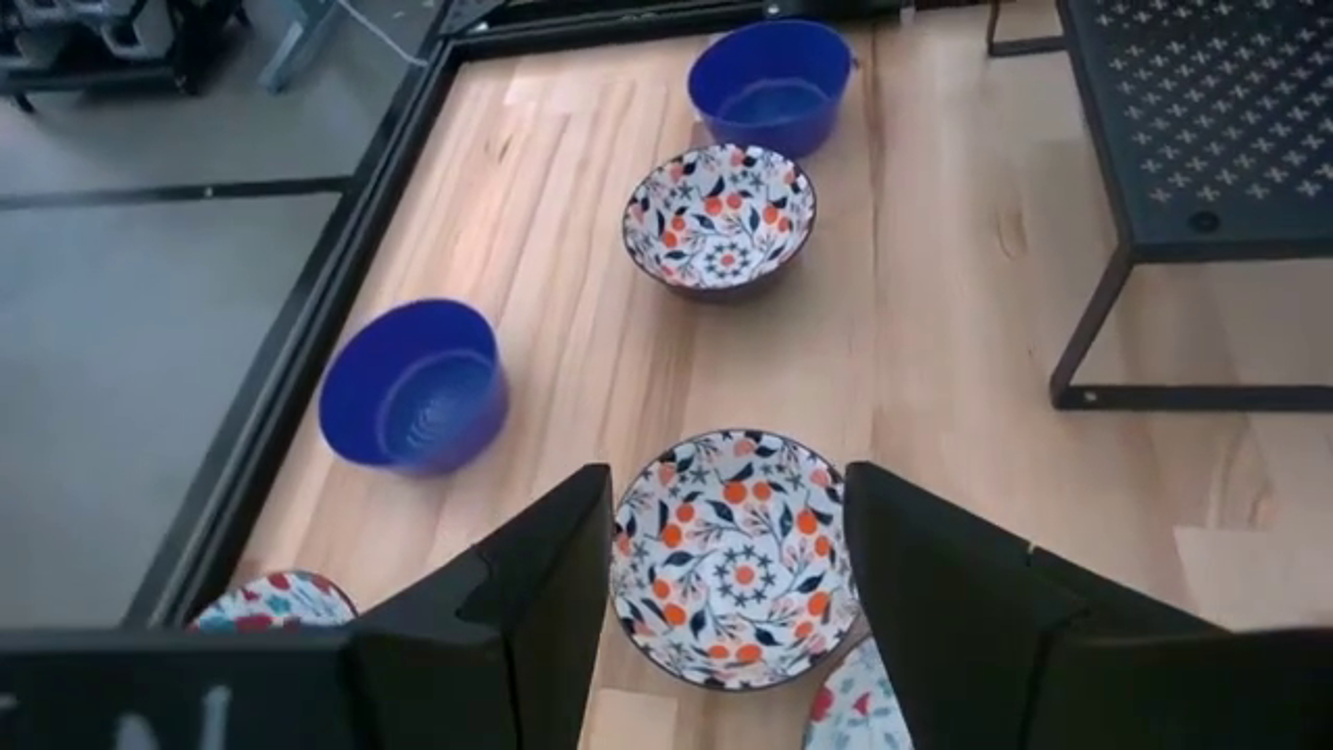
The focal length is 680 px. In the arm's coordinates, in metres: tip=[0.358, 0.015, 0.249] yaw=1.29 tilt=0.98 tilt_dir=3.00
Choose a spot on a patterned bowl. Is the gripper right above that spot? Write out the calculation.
Patterned bowl: at (284, 601)
Spot straight below the gripper: (799, 713)
Error right in the picture ~ -0.269 m
Error up in the picture ~ 0.064 m
Picture right, in the arm's axes = (cos(yaw), sin(yaw)) = (cos(1.29), sin(1.29)) = (0.277, 0.961)
Picture up, in the arm's axes = (-sin(yaw), cos(yaw)) = (-0.961, 0.277)
Move = error right * picture right + error up * picture up = -0.269 * (0.277, 0.961) + 0.064 * (-0.961, 0.277) = (-0.136, -0.241) m
New position = tip + move = (0.358, 0.015) + (-0.136, -0.241) = (0.222, -0.226) m
Distance to move = sqrt((-0.136)**2 + (-0.241)**2) = 0.277 m
Lined up (within 0.02 m)? 0.277 >= 0.02, so no
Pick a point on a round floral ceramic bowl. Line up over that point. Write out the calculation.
Round floral ceramic bowl: at (734, 596)
Spot straight below the gripper: (799, 713)
Error right in the picture ~ -0.029 m
Error up in the picture ~ 0.061 m
Picture right, in the arm's axes = (cos(yaw), sin(yaw)) = (cos(1.29), sin(1.29)) = (0.277, 0.961)
Picture up, in the arm's axes = (-sin(yaw), cos(yaw)) = (-0.961, 0.277)
Move = error right * picture right + error up * picture up = -0.029 * (0.277, 0.961) + 0.061 * (-0.961, 0.277) = (-0.067, -0.011) m
New position = tip + move = (0.358, 0.015) + (-0.067, -0.011) = (0.291, 0.004) m
Distance to move = sqrt((-0.067)**2 + (-0.011)**2) = 0.068 m
Lined up before the move (within 0.02 m)? 0.068 >= 0.02, so no
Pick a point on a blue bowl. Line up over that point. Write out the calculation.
Blue bowl: at (413, 396)
Spot straight below the gripper: (799, 713)
Error right in the picture ~ -0.241 m
Error up in the picture ~ 0.209 m
Picture right, in the arm's axes = (cos(yaw), sin(yaw)) = (cos(1.29), sin(1.29)) = (0.277, 0.961)
Picture up, in the arm's axes = (-sin(yaw), cos(yaw)) = (-0.961, 0.277)
Move = error right * picture right + error up * picture up = -0.241 * (0.277, 0.961) + 0.209 * (-0.961, 0.277) = (-0.268, -0.174) m
New position = tip + move = (0.358, 0.015) + (-0.268, -0.174) = (0.090, -0.159) m
Distance to move = sqrt((-0.268)**2 + (-0.174)**2) = 0.320 m
Lined up before the move (within 0.02 m)? 0.320 >= 0.02, so no
